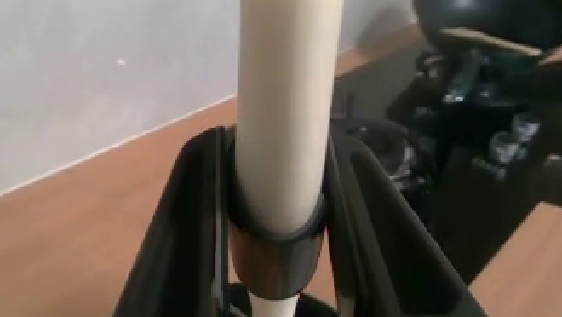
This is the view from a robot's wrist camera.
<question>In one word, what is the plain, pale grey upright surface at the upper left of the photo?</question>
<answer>Wall</answer>
<question>I'm trying to figure out how much farther back the spot at (440, 190) is than the spot at (486, 266). Any idea? Use a full sentence.</question>
<answer>The difference in camera distance, the spot at (440, 190) minus the spot at (486, 266), is 0.141 meters.</answer>
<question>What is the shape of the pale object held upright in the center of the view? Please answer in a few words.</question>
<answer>Long and cylindrical</answer>
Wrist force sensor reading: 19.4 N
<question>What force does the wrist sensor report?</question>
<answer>The wrist sensor reports a force of 19.4 N.</answer>
<question>Does the spot at (104, 145) lie farther from the camera than the spot at (67, 282)?</question>
<answer>Yes.</answer>
<question>At what distance from the camera does the spot at (513, 225) appear? Use a full sentence.</question>
<answer>The camera depth at the spot at (513, 225) is 0.637 meters.</answer>
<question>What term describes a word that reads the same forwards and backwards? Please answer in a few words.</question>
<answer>A palindrome</answer>
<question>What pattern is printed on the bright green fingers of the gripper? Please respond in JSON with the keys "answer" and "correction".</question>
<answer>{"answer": null, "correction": "The gripper fingers are black, not bright green, and no printed pattern is visible on them."}</answer>
<question>Can you tell if the spot at (494, 12) is closer to the camera than the spot at (528, 225)?</question>
<answer>No.</answer>
